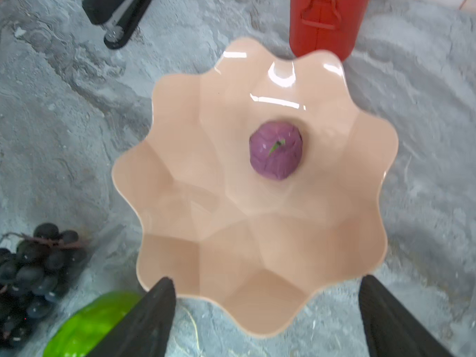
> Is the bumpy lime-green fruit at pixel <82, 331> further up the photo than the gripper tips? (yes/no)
No
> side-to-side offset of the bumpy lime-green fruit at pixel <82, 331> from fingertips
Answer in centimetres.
13.6 centimetres left
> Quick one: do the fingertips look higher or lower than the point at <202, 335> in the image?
Higher
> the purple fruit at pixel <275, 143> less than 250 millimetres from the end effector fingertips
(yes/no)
Yes
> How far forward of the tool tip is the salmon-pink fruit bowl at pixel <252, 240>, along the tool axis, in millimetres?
Approx. 106 millimetres
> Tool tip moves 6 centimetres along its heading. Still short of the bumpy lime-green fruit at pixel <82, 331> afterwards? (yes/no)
No
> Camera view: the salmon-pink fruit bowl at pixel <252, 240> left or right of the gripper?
Left
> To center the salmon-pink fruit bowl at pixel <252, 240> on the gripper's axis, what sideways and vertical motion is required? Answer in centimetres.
1.1 centimetres left; 8.3 centimetres down
